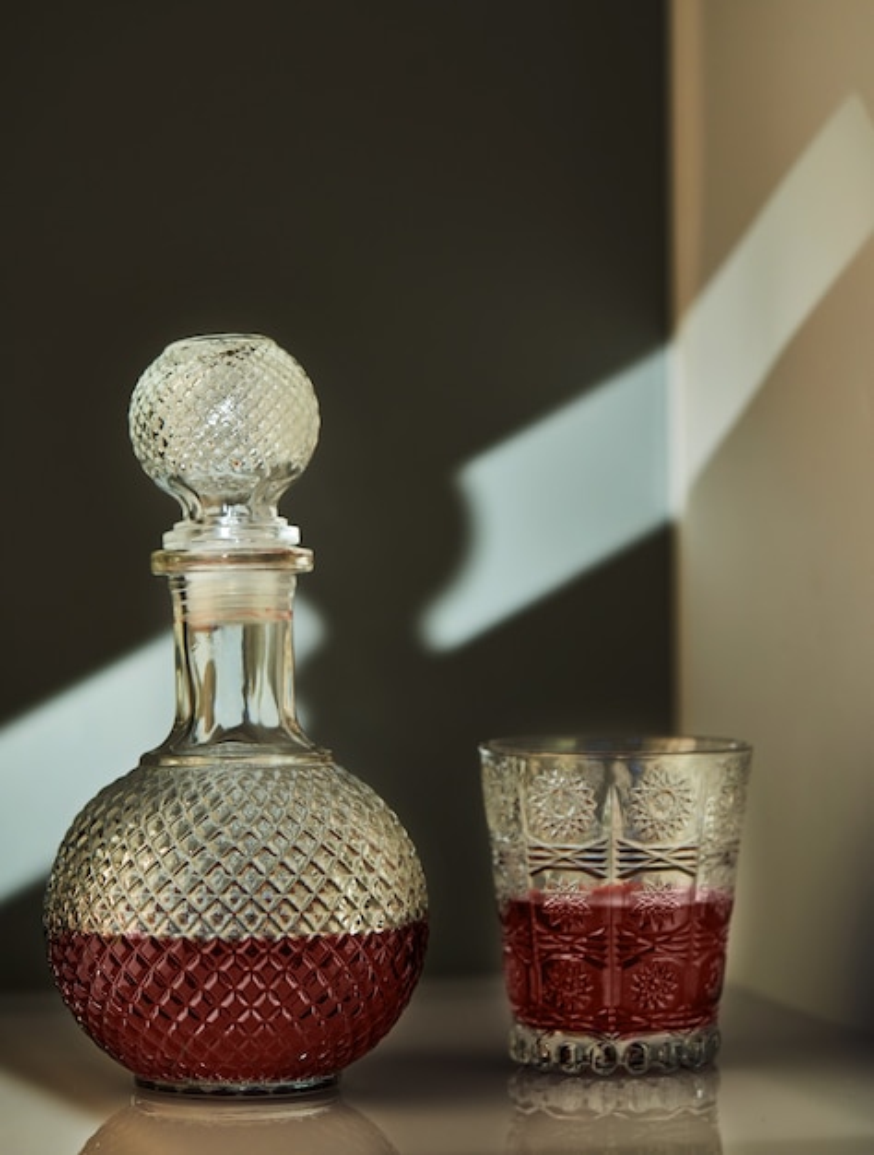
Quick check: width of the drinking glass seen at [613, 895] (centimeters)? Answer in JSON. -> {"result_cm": 7.0}
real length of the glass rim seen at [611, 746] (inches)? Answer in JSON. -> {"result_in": 3.5}
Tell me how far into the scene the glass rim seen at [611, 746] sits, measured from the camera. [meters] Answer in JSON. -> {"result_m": 0.954}
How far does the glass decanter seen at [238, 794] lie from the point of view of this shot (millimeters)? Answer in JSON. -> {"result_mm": 853}
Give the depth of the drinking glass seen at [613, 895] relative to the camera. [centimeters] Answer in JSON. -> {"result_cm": 87.9}
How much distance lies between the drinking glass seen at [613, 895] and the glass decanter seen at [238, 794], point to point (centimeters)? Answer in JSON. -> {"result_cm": 11.7}
